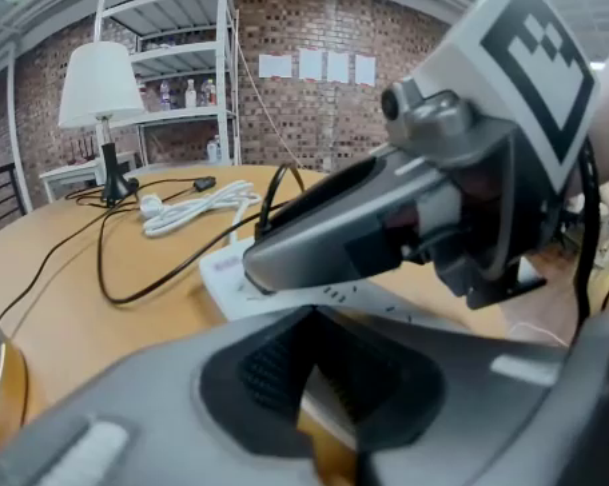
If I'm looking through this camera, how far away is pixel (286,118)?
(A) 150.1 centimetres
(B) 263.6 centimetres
A
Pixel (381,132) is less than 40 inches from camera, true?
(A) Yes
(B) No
B
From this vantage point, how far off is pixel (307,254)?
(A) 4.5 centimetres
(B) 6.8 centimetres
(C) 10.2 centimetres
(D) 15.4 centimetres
C
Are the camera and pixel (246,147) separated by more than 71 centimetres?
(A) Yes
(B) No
A
